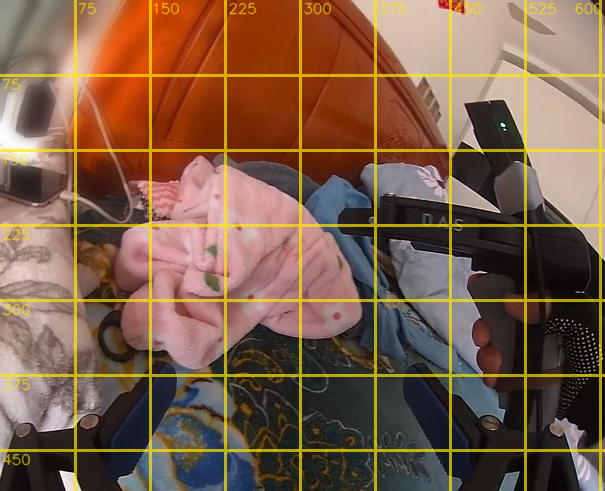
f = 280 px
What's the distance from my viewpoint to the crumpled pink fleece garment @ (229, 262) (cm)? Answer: 21.3 centimeters
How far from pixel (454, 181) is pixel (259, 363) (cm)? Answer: 197.4 centimeters
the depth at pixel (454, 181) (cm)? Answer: 174.5 centimeters
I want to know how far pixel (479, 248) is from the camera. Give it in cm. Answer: 11.2 centimeters
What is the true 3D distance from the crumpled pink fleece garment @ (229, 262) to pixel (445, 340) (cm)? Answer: 58.5 centimeters
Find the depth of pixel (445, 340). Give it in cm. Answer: 57.6 centimeters
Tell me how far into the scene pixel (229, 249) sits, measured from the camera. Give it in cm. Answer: 21.6 centimeters
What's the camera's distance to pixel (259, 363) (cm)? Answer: 25.4 centimeters
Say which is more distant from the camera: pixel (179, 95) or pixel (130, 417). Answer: pixel (179, 95)
